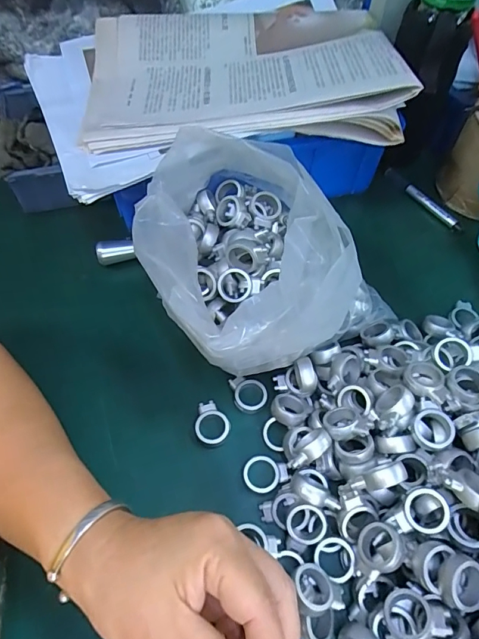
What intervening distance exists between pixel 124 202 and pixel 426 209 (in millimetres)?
319

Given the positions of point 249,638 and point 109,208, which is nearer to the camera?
point 249,638

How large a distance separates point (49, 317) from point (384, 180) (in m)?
0.374

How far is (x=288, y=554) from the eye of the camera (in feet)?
0.897

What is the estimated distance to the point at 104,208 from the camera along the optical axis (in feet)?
1.515

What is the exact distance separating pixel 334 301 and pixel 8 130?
0.385m

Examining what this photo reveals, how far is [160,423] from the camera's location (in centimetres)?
32.9

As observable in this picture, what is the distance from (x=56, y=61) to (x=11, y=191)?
0.147 metres

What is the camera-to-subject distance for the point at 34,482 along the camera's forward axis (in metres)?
0.235

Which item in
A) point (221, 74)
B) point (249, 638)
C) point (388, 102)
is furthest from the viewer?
point (221, 74)

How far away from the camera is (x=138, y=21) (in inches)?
17.21

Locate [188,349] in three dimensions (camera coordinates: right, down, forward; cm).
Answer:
(-4.4, 2.5, 36.4)

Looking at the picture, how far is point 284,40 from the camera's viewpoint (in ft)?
1.388

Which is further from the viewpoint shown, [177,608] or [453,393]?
[453,393]

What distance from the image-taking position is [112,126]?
14.17 inches

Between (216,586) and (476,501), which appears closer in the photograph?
(216,586)

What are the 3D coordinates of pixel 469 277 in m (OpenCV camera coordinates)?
(0.225, -0.041, 0.407)

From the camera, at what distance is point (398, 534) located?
254 millimetres

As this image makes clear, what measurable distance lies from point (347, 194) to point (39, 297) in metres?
0.330

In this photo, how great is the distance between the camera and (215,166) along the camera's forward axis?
34.1cm

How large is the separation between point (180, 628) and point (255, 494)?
0.117 meters

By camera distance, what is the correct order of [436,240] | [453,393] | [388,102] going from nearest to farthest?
1. [453,393]
2. [388,102]
3. [436,240]

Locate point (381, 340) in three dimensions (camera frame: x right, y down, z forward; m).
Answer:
(0.114, 0.017, 0.336)
